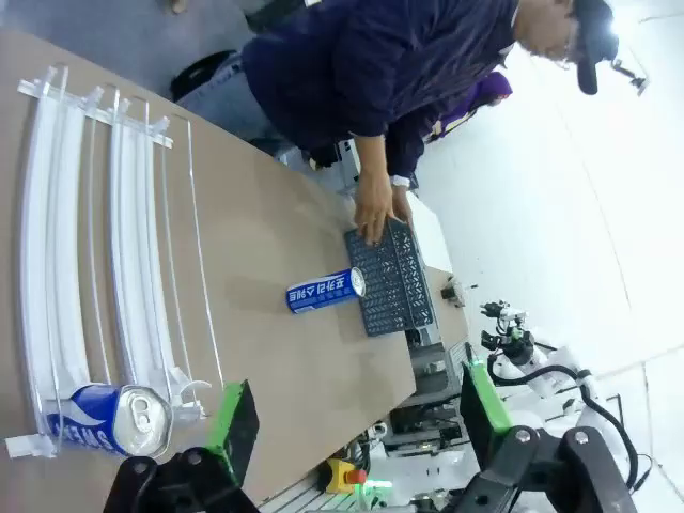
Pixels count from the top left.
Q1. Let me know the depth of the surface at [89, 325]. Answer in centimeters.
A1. approx. 32.4 centimeters

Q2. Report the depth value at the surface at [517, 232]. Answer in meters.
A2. approx. 4.337 meters

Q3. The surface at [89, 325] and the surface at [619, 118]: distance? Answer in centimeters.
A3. approx. 534.8 centimeters

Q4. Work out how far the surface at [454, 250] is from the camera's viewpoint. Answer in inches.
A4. approx. 183.0 inches

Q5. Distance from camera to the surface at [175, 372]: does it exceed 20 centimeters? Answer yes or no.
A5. yes

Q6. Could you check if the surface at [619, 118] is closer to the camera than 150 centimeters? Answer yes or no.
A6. no

